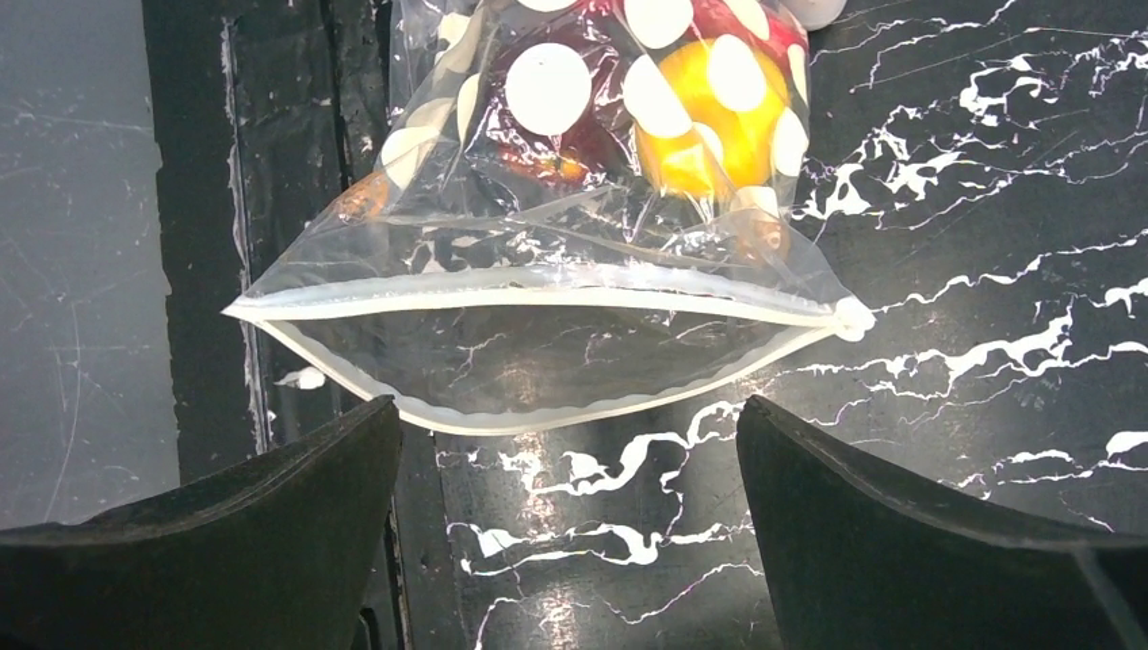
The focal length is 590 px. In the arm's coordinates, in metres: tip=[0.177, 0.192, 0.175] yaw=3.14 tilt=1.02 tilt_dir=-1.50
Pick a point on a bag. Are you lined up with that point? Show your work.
Bag: pixel (559, 271)
Spot straight below the gripper: (595, 409)
Offset right in the picture ≈ -0.004 m
Offset up in the picture ≈ 0.039 m
Picture right, in the arm's axes = (cos(yaw), sin(yaw)) = (cos(3.14), sin(3.14)) = (-1.000, 0.002)
Picture up, in the arm's axes = (-sin(yaw), cos(yaw)) = (-0.002, -1.000)
Move = offset right · picture right + offset up · picture up = -0.004 · (-1.000, 0.002) + 0.039 · (-0.002, -1.000) = (0.004, -0.039) m
Goal = tip + move = (0.177, 0.192) + (0.004, -0.039) = (0.181, 0.153) m
Distance to move = √(0.004² + (-0.039)²) = 0.039 m
Lined up (within 0.02 m)? 0.039 ≥ 0.02, so no
